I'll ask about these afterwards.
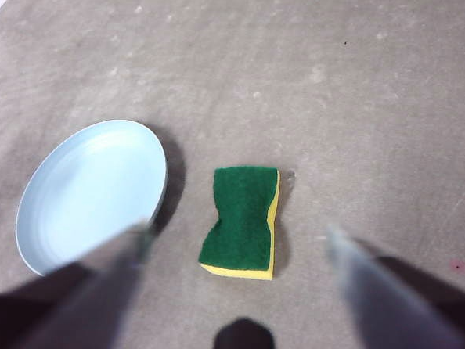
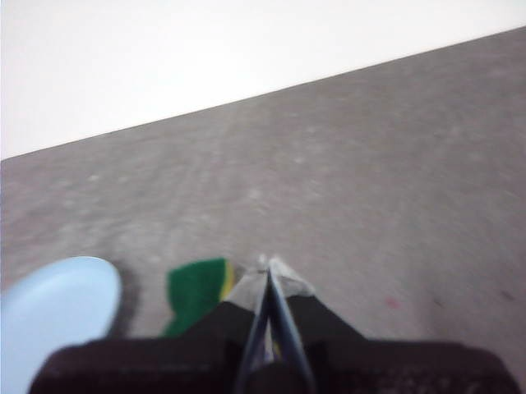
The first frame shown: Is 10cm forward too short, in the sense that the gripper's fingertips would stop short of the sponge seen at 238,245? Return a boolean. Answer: True
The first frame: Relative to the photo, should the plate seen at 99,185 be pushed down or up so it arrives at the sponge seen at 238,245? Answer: Down
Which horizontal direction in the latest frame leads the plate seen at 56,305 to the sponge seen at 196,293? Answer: Right
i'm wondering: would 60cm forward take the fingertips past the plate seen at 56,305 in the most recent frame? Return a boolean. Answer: True
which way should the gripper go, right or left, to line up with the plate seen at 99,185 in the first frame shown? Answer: Left
